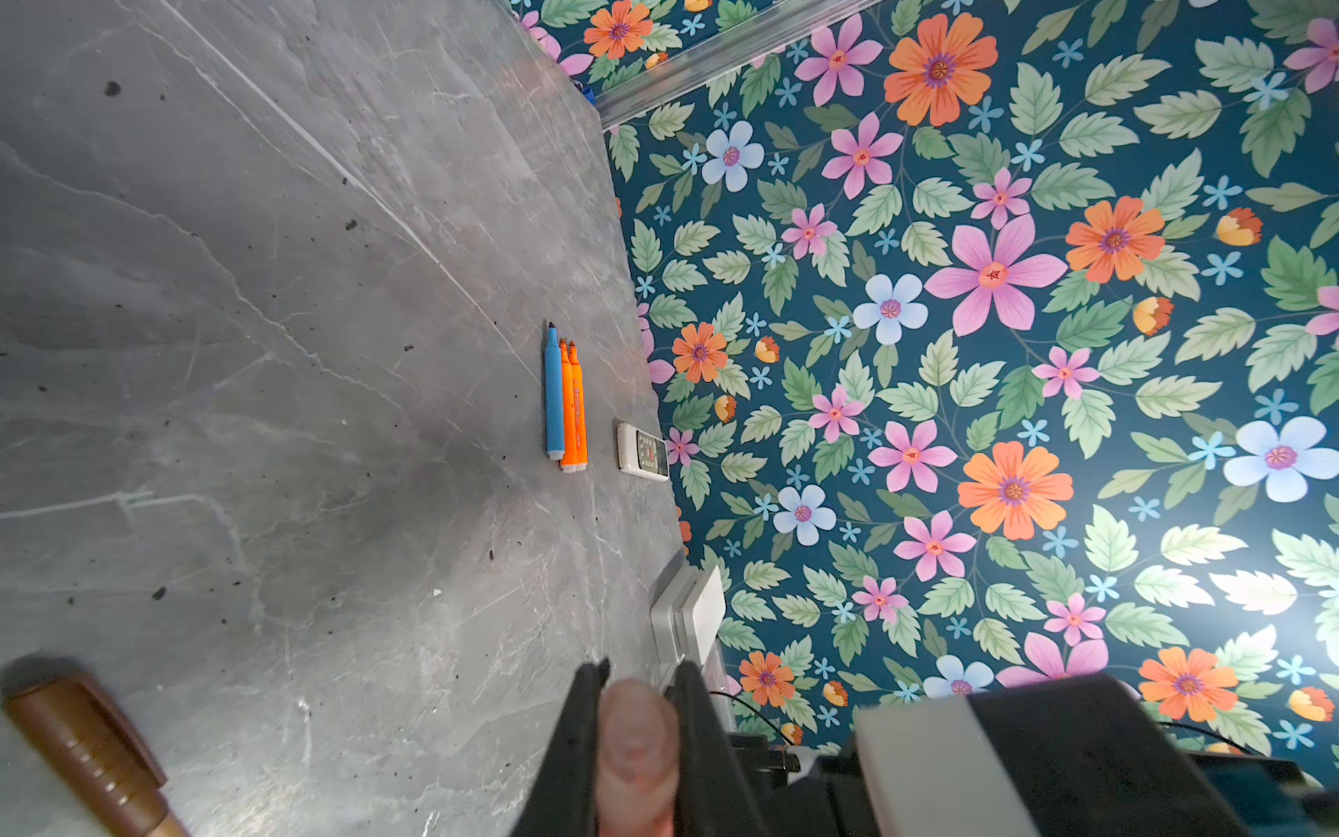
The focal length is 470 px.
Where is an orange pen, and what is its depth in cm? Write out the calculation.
Pixel: (579, 376)
Endpoints: (574, 343), (583, 470)
Size in pixels = √((583 − 574)² + (470 − 343)²) = 127 px
True size ≈ 12.1 cm
Depth = focal length × true size ÷ size in pixels = 470 × 12.1 ÷ 127 = 44.8 cm
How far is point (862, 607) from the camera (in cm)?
69.2
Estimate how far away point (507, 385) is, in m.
0.381
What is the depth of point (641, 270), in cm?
74.5
